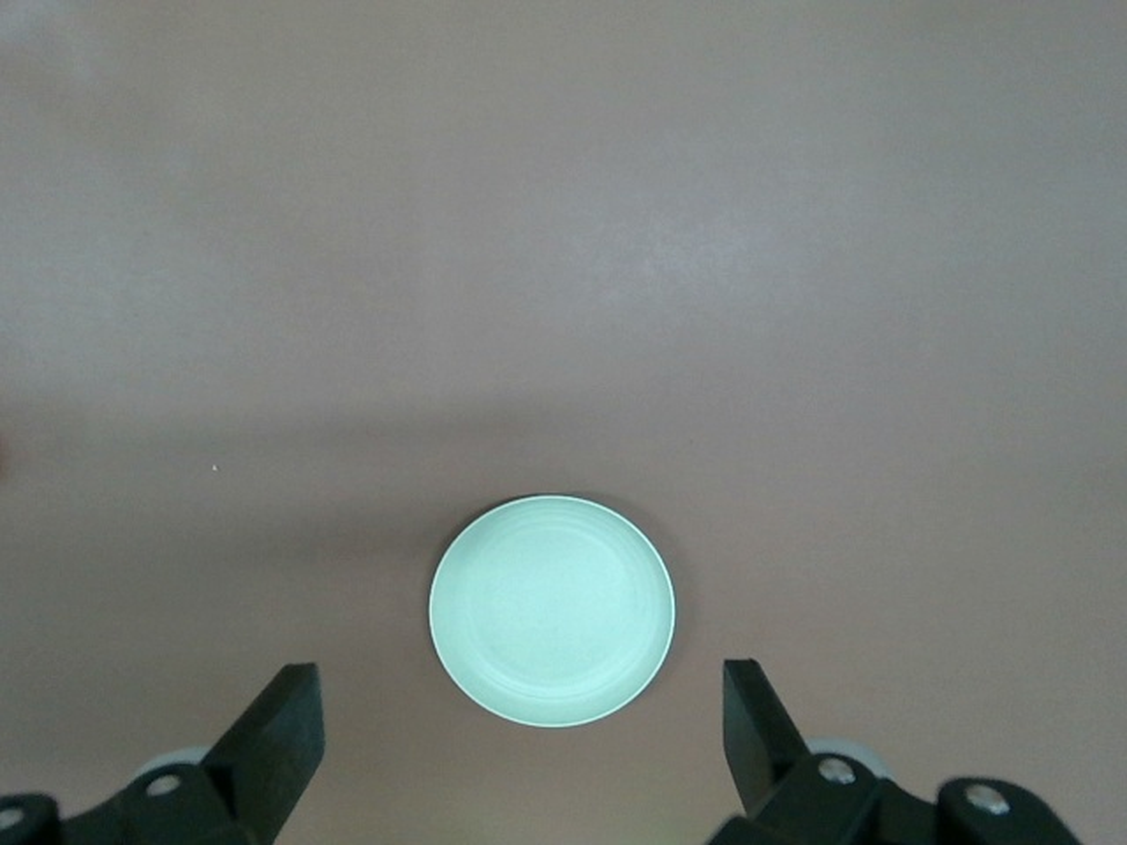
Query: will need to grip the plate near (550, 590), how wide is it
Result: 22.4 cm
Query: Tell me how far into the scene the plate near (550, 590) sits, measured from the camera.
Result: 63.5 cm
